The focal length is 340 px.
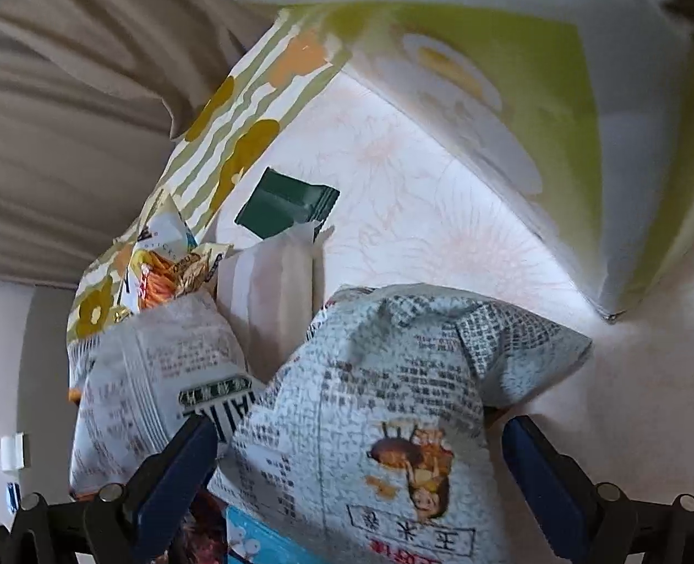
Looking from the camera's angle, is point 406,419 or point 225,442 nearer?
point 406,419

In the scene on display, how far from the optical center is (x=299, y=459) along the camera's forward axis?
88 mm

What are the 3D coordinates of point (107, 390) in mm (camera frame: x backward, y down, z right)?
(-110, 42, -101)

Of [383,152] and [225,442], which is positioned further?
[383,152]

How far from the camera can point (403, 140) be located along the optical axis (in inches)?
7.69

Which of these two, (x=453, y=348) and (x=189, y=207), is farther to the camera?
(x=189, y=207)

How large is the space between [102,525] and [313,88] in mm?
759

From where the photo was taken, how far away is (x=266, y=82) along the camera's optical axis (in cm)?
78.6

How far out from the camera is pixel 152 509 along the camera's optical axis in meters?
0.058

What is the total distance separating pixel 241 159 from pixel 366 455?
761mm

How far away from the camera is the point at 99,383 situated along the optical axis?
112 mm

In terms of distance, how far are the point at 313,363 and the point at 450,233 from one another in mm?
100

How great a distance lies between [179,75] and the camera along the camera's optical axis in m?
0.981

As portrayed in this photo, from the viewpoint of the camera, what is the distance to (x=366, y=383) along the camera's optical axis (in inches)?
3.39

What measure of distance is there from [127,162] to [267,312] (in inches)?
56.34

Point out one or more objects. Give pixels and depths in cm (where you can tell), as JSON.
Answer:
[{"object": "curtain", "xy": [55, 85]}, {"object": "dark green sachet", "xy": [287, 203], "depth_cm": 23.8}, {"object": "pale blue printed bag", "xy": [386, 432], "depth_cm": 7.8}, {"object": "yellow-green box", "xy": [551, 90]}, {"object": "white cloth", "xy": [413, 211], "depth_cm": 17.6}]

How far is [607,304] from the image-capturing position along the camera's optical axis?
0.091m

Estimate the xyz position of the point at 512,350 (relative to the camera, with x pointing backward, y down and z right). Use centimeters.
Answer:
(-9.5, 2.0, 5.2)
